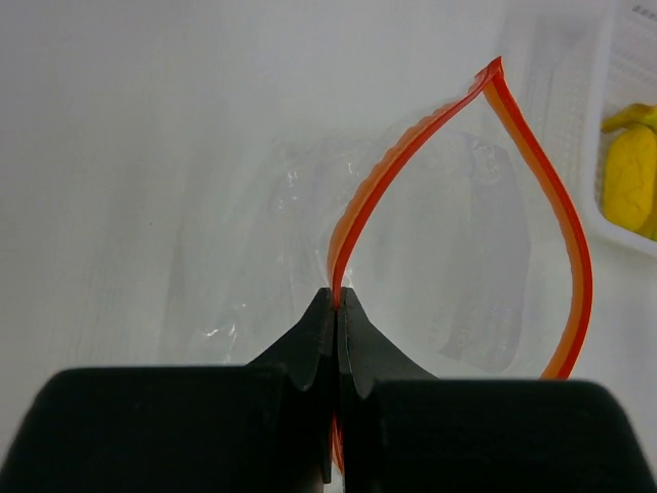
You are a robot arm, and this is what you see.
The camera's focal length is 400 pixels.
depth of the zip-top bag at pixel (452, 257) I'd estimate 41.4 cm.
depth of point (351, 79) I'd estimate 40.1 cm.
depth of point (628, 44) I'd estimate 44.5 cm.
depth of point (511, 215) I'd estimate 44.3 cm.
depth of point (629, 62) I'd estimate 46.3 cm.
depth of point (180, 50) I'd estimate 35.4 cm.
